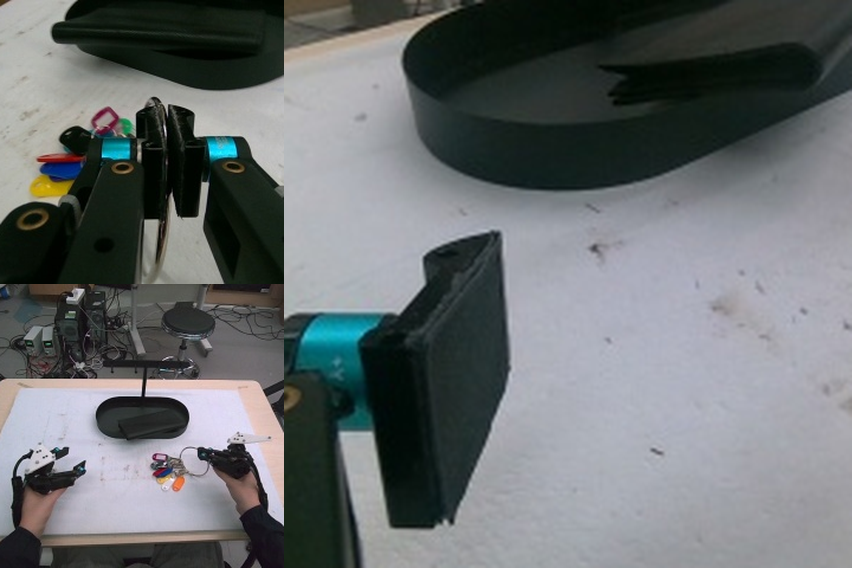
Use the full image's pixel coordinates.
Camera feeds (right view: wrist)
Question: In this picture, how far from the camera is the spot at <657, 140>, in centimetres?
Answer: 24.0cm

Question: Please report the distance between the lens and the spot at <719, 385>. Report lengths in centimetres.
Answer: 17.0cm

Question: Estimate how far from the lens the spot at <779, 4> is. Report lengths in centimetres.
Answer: 28.8cm

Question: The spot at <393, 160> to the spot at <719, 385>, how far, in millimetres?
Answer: 177mm

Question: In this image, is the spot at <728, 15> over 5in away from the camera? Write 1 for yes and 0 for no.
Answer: 1

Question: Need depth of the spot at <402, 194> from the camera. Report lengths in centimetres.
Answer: 25.2cm

